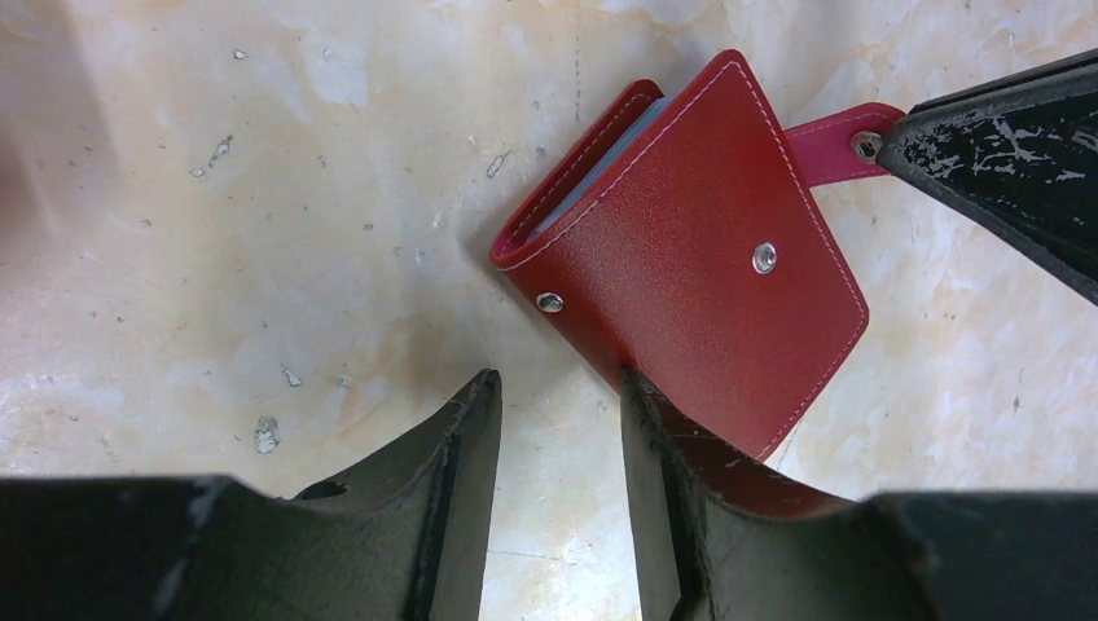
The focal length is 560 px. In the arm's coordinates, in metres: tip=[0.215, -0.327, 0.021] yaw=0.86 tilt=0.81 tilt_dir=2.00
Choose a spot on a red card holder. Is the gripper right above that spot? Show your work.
Red card holder: at (650, 283)
Going straight down, the gripper lands at: (542, 373)
Error right in the image ~ 0.020 m
Error up in the image ~ 0.027 m
Image right, in the arm's axes = (cos(yaw), sin(yaw)) = (cos(0.86), sin(0.86)) = (0.652, 0.758)
Image up, in the arm's axes = (-sin(yaw), cos(yaw)) = (-0.758, 0.652)
Move = error right * image right + error up * image up = 0.020 * (0.652, 0.758) + 0.027 * (-0.758, 0.652) = (-0.007, 0.033) m
Goal = tip + move = (0.215, -0.327) + (-0.007, 0.033) = (0.208, -0.294) m
Length of the move = sqrt((-0.007)**2 + 0.033**2) = 0.034 m
Lined up (within 0.02 m)? 0.034 >= 0.02, so no
